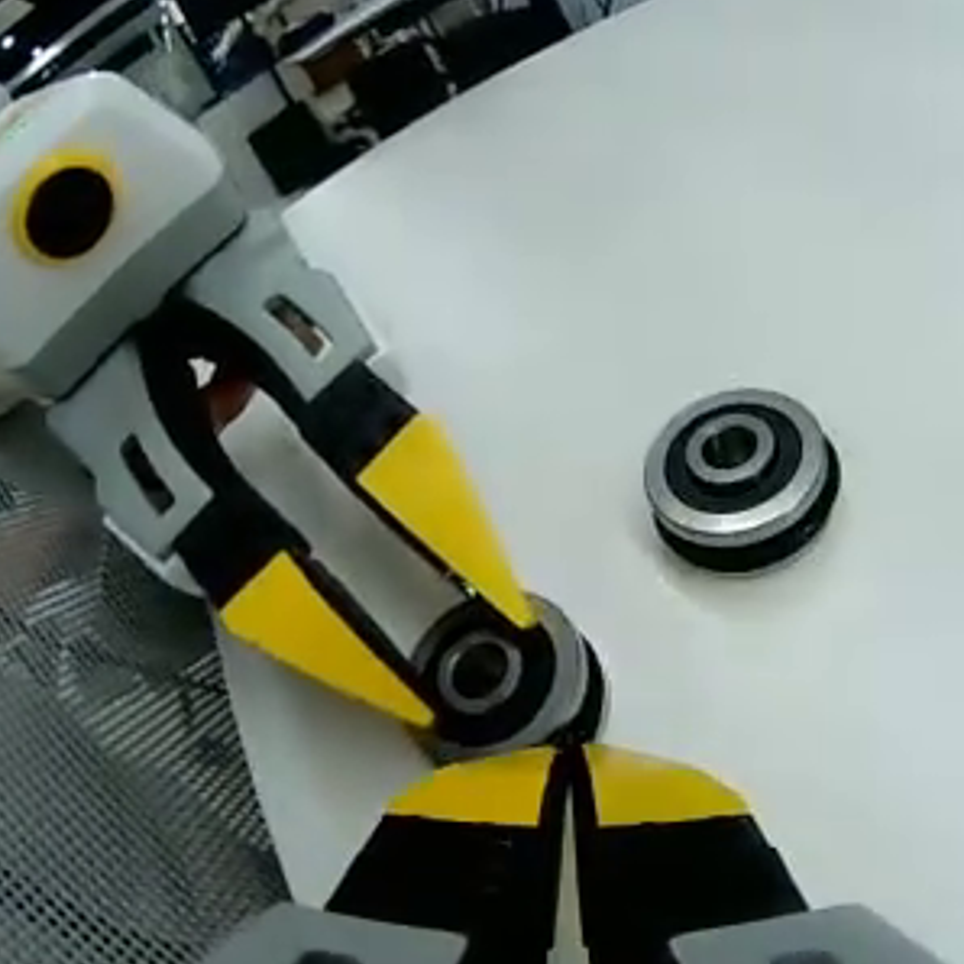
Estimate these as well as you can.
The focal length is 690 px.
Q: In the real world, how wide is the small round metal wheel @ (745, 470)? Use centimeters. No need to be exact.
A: 4 cm
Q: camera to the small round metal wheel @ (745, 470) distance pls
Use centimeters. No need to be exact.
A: 14 cm
